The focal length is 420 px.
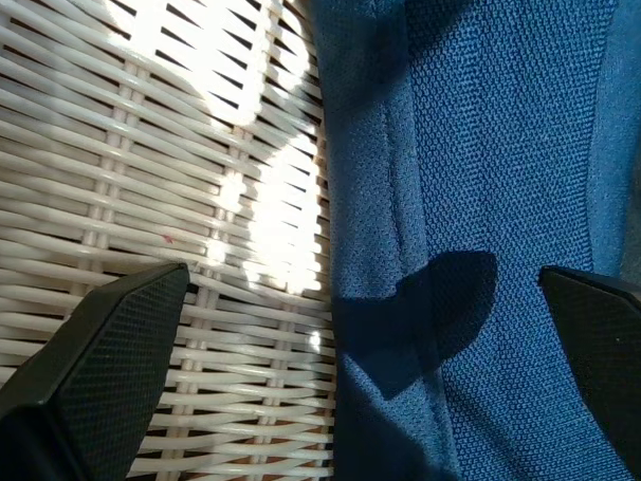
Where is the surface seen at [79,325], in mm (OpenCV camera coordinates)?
(-42, 15, 73)

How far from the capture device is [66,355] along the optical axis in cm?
6.7

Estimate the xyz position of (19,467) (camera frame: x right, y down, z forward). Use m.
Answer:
(-0.043, 0.033, 0.059)

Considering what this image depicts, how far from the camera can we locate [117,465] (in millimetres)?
76

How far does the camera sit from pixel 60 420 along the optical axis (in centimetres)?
6.0

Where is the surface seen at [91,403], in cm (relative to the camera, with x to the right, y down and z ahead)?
(-3.8, 2.7, 6.8)

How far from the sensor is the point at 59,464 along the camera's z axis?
2.49 inches

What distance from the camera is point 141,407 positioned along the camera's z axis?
0.274 feet

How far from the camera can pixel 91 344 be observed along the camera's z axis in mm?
69

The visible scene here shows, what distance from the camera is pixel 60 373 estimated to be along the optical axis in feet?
0.206

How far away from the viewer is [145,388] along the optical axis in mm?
85

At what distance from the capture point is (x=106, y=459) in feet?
0.238
